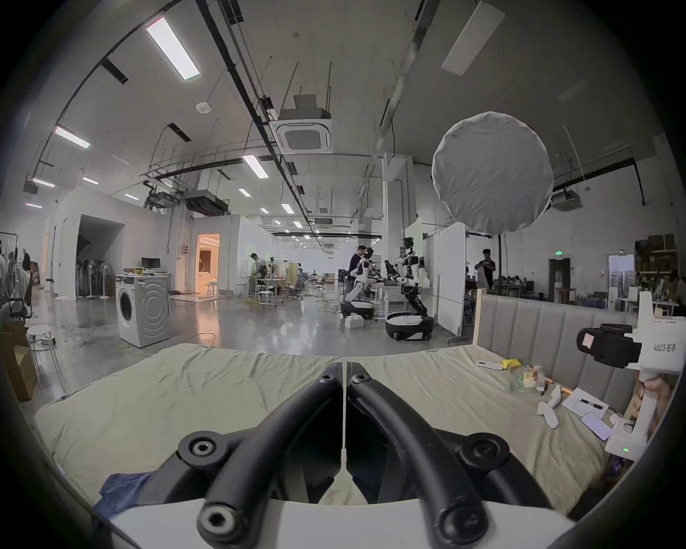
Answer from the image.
Query: Need the closer of pixel x=297, y=374 and pixel x=306, y=307 to the camera. Reply in plain English.
Result: Closer: pixel x=297, y=374
Query: is pixel x=444, y=159 nearer to camera compared to pixel x=364, y=130
Result: Yep
Query: Guess how far pixel x=240, y=175 is from the lens. Reply in plain English.
Result: About 6.70 m from the camera.
Query: I'd like to know the distance between pixel x=444, y=159 and pixel x=297, y=374. Reply in plain English.
Result: Straight line: 1.47 m.
Query: Pixel x=342, y=172 — depth? Reply in plain English.
Result: That's 7.35 m.
Query: Pixel x=342, y=172 and pixel x=240, y=175: distance? Reply in plain English.
Result: About 4.04 m apart.
Query: How far is pixel x=426, y=219 from where the picture was taken? Reply in plain English.
Result: I'd estimate 6.84 m.
